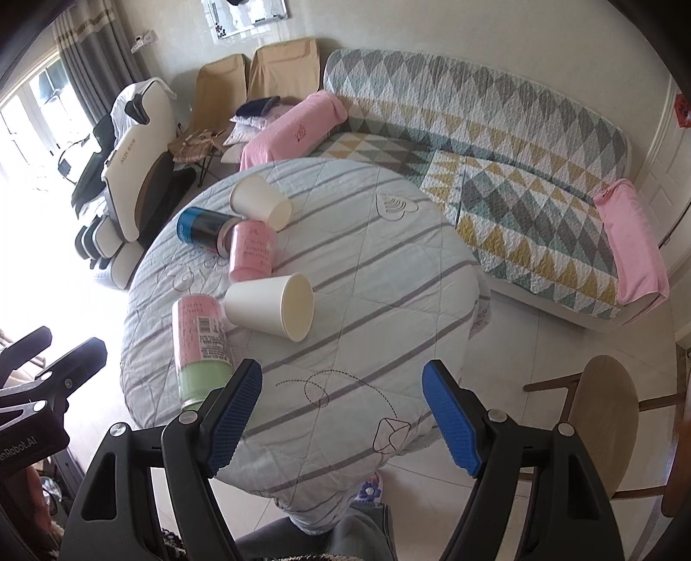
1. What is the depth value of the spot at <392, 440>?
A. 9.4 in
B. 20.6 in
A.
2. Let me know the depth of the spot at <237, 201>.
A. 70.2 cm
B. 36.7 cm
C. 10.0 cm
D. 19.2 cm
B.
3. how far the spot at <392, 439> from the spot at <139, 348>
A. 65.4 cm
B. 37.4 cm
B.
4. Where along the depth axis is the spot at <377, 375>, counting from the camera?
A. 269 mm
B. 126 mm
A.
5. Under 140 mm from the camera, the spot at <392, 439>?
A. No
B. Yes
A.
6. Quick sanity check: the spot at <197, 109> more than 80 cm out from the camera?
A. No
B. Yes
B.
